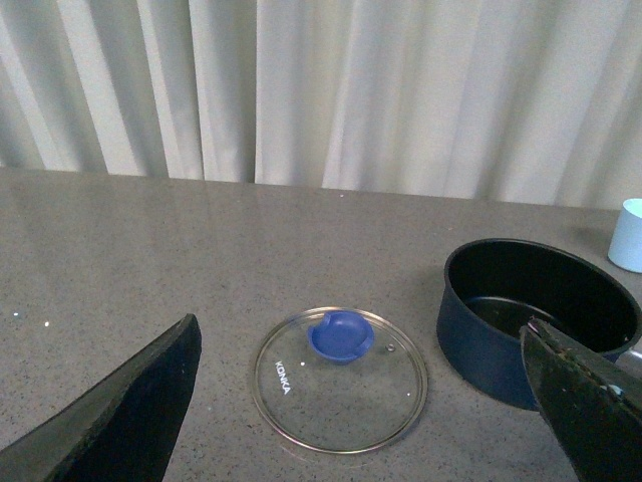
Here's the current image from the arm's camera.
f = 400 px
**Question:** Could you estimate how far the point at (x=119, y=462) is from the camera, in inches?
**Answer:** 2.7 in.

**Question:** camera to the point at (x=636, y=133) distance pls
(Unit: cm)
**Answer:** 64.7 cm.

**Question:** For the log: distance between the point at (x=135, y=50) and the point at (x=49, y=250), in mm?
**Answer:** 356 mm.

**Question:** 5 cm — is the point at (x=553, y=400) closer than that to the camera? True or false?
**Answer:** False.

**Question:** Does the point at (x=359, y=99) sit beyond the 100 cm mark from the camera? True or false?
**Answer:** False.

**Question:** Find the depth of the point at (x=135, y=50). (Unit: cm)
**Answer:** 66.5 cm.

